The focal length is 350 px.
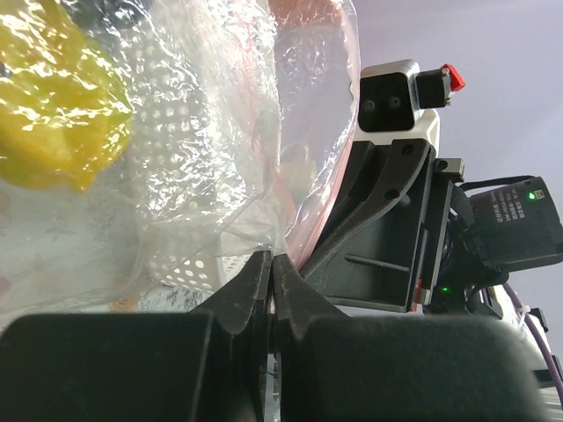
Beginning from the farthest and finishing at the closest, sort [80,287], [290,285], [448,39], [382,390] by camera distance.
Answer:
1. [448,39]
2. [80,287]
3. [290,285]
4. [382,390]

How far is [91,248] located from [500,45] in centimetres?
78.0

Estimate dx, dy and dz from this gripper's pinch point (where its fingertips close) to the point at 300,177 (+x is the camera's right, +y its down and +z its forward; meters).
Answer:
(0.013, -0.035, 0.011)

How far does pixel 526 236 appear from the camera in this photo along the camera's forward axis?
0.766 feet

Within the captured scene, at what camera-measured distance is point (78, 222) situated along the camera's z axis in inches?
9.33

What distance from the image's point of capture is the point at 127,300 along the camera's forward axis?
0.945ft

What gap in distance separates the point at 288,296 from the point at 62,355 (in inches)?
2.51

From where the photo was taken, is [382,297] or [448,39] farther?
[448,39]

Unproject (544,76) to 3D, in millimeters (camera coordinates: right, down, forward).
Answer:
(515, -263, 649)

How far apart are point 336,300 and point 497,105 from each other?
701 millimetres

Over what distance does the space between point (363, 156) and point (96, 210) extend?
0.637ft

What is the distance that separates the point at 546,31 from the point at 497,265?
0.635 meters

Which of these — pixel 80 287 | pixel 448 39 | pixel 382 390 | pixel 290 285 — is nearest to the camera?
pixel 382 390

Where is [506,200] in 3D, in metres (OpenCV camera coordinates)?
(0.163, -0.010, 0.240)

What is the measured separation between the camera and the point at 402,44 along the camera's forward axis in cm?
68.9

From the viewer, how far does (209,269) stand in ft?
0.869

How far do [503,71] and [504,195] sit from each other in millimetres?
571

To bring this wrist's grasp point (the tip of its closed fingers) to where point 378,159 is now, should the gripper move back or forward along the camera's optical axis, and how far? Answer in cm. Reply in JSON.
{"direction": "forward", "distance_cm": 7.0}

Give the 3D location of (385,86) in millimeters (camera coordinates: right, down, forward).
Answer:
(73, -83, 224)

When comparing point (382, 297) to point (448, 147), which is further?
point (448, 147)

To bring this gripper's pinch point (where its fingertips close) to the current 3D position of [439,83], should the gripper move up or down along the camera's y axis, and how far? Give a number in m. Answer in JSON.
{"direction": "up", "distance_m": 0.100}

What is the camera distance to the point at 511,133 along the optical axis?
0.678 m

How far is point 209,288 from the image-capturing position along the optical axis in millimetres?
284

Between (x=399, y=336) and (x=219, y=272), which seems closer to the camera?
(x=399, y=336)

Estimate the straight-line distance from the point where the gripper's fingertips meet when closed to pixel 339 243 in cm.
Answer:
3.7

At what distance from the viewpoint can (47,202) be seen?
0.212 meters

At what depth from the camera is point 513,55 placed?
0.653 meters
